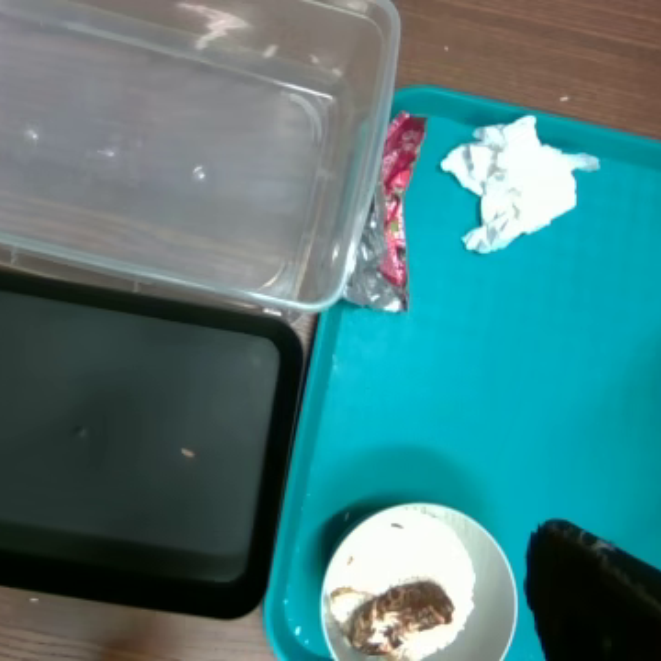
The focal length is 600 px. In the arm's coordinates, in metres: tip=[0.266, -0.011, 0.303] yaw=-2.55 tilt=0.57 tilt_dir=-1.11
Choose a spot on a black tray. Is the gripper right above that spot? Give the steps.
Black tray: at (70, 412)
Where the gripper would land: (205, 430)
Error right in the picture ≈ -0.090 m
Error up in the picture ≈ 0.011 m
Picture right, in the arm's axes = (cos(yaw), sin(yaw)) = (cos(-2.55), sin(-2.55)) = (-0.830, -0.558)
Picture up, in the arm's axes = (-sin(yaw), cos(yaw)) = (0.558, -0.830)
Move = error right * picture right + error up * picture up = -0.090 * (-0.830, -0.558) + 0.011 * (0.558, -0.830) = (0.081, 0.041) m
Goal = tip + move = (0.266, -0.011) + (0.081, 0.041) = (0.347, 0.030) m
Distance to move = sqrt(0.081^2 + 0.041^2) = 0.091 m
Lined up (within 0.02 m)? 0.091 >= 0.02, so no
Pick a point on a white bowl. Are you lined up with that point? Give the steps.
White bowl: at (491, 608)
Where the gripper would land: (205, 430)
Error right in the picture ≈ 0.183 m
Error up in the picture ≈ -0.110 m
Picture right, in the arm's axes = (cos(yaw), sin(yaw)) = (cos(-2.55), sin(-2.55)) = (-0.830, -0.558)
Picture up, in the arm's axes = (-sin(yaw), cos(yaw)) = (0.558, -0.830)
Move = error right * picture right + error up * picture up = 0.183 * (-0.830, -0.558) + (-0.110) * (0.558, -0.830) = (-0.213, -0.011) m
Goal = tip + move = (0.266, -0.011) + (-0.213, -0.011) = (0.053, -0.022) m
Distance to move = sqrt((-0.213)^2 + (-0.011)^2) = 0.213 m
Lined up (within 0.02 m)? 0.213 >= 0.02, so no
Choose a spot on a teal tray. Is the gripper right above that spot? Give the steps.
Teal tray: at (498, 406)
Where the gripper would land: (205, 430)
Error right in the picture ≈ 0.204 m
Error up in the picture ≈ 0.018 m
Picture right, in the arm's axes = (cos(yaw), sin(yaw)) = (cos(-2.55), sin(-2.55)) = (-0.830, -0.558)
Picture up, in the arm's axes = (-sin(yaw), cos(yaw)) = (0.558, -0.830)
Move = error right * picture right + error up * picture up = 0.204 * (-0.830, -0.558) + 0.018 * (0.558, -0.830) = (-0.159, -0.129) m
Goal = tip + move = (0.266, -0.011) + (-0.159, -0.129) = (0.107, -0.140) m
Distance to move = sqrt((-0.159)^2 + (-0.129)^2) = 0.205 m
Lined up (within 0.02 m)? 0.205 >= 0.02, so no
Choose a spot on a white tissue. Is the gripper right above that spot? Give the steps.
White tissue: at (515, 171)
Where the gripper would land: (205, 430)
Error right in the picture ≈ 0.204 m
Error up in the picture ≈ 0.177 m
Picture right, in the arm's axes = (cos(yaw), sin(yaw)) = (cos(-2.55), sin(-2.55)) = (-0.830, -0.558)
Picture up, in the arm's axes = (-sin(yaw), cos(yaw)) = (0.558, -0.830)
Move = error right * picture right + error up * picture up = 0.204 * (-0.830, -0.558) + 0.177 * (0.558, -0.830) = (-0.071, -0.261) m
Goal = tip + move = (0.266, -0.011) + (-0.071, -0.261) = (0.195, -0.272) m
Distance to move = sqrt((-0.071)^2 + (-0.261)^2) = 0.270 m
Lined up (within 0.02 m)? 0.270 >= 0.02, so no
